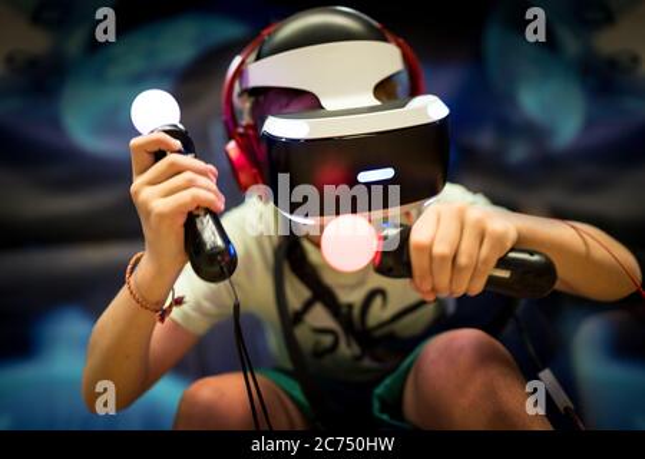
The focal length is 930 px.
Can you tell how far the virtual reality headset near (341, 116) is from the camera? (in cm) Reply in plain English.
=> The virtual reality headset near (341, 116) sits about 80.2 cm away.
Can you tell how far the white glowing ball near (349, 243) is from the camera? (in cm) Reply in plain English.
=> The white glowing ball near (349, 243) sits about 78.1 cm away.
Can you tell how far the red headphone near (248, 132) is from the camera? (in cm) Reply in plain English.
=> The red headphone near (248, 132) sits about 95.5 cm away.
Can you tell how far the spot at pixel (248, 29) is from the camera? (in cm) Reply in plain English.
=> The spot at pixel (248, 29) sits about 120.5 cm away.
